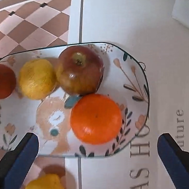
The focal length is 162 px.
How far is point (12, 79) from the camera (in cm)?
22.2
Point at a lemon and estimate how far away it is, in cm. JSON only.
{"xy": [37, 79], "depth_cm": 19.5}
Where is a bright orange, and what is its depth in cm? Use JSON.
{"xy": [96, 119], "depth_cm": 17.5}
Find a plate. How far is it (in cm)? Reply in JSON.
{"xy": [12, 134], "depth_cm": 23.0}
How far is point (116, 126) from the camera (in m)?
0.18
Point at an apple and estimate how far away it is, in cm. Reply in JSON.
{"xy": [79, 70], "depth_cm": 18.3}
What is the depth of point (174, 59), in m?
0.23
